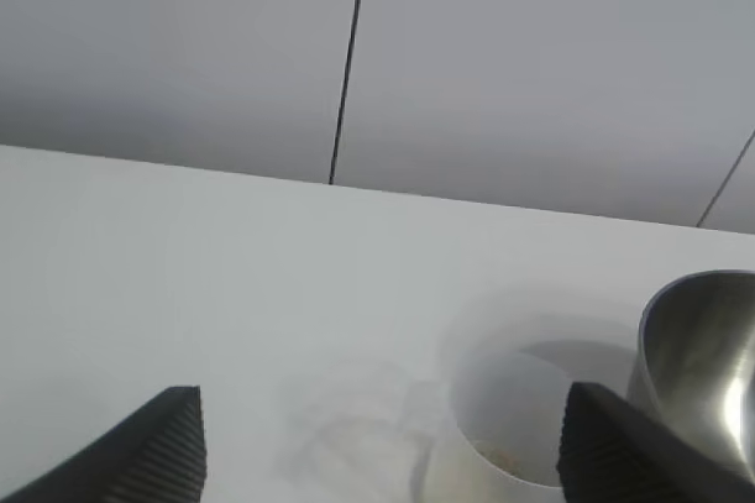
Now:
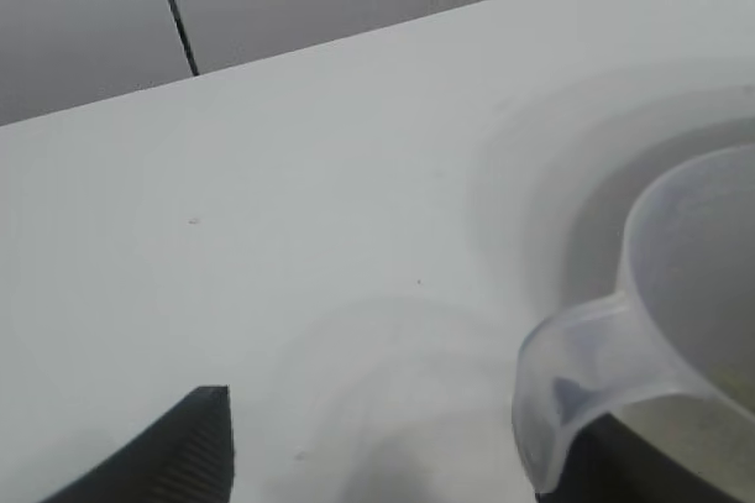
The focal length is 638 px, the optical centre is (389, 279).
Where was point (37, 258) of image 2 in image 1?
[218, 261]
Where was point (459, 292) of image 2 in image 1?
[427, 375]
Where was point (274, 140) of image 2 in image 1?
[368, 246]
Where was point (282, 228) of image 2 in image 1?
[351, 300]
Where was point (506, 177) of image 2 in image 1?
[485, 325]
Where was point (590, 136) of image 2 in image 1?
[545, 322]
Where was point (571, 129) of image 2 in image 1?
[538, 313]
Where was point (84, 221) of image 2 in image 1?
[249, 250]
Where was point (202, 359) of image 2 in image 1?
[285, 351]
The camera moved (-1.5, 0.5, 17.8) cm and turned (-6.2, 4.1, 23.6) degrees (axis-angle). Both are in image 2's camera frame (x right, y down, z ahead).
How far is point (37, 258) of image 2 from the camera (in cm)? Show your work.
Same point in image 1: (218, 261)
Lens distortion: small
Without the rotation = (218, 261) rotated by (6.2, -4.1, -23.6) degrees = (162, 274)
Disparity in x = 162 - 37 = 125 px
Pixels from centre = 162 - 389 = -227 px
Depth = (focal length × move right - pixels from centre × move ahead) / disparity = (638 × (-1.5) - (-227) × 17.8) / 125 = (-957 - (-4040.6)) / 125 = 3083.6 / 125 = 24.7 cm
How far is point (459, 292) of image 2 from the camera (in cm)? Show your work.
Same point in image 1: (427, 375)
Lens distortion: small
Without the rotation = (427, 375) rotated by (6.2, -4.1, -23.6) degrees = (403, 293)
Disparity in x = 403 - 459 = -56 px
Pixels from centre = 403 - 389 = 14 px
Depth = (focal length × move right - pixels from centre × move ahead) / disparity = (638 × (-1.5) - 14 × 17.8) / (-56) = (-957 - 249.2) / (-56) = -1206.2 / (-56) = 21.5 cm
